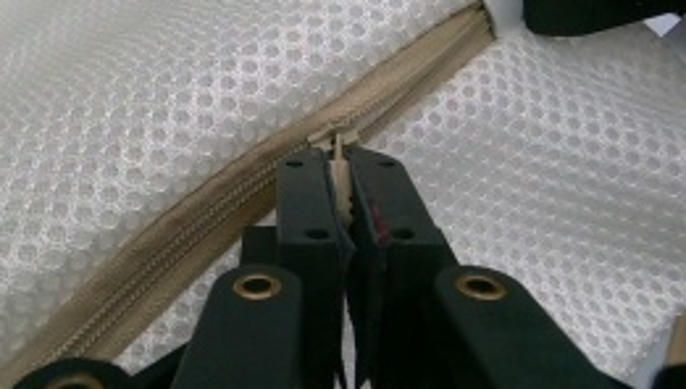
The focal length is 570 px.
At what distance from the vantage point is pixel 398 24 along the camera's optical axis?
0.449 feet

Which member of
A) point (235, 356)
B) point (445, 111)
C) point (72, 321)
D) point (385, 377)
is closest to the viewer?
point (235, 356)

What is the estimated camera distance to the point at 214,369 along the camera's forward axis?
0.188 feet

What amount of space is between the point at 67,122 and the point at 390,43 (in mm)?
78

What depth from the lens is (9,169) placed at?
0.12 meters

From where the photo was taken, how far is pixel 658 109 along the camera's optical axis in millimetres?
164

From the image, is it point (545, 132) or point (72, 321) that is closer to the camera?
point (72, 321)

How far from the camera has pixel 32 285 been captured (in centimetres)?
10.9

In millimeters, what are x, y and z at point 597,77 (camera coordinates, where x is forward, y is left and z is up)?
(162, -69, 32)

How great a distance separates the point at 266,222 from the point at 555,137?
3.07 inches

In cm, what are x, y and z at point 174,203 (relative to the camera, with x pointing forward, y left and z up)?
(11.8, 3.6, -0.2)

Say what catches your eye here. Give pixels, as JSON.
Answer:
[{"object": "mesh bag", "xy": [116, 119]}]

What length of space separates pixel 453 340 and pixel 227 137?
0.236 ft

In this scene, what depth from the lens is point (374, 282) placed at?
7.9 centimetres

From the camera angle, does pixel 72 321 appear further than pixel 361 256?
Yes

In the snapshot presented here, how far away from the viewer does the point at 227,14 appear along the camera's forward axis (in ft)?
0.45

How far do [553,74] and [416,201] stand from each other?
0.285 feet

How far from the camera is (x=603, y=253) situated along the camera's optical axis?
0.490 ft
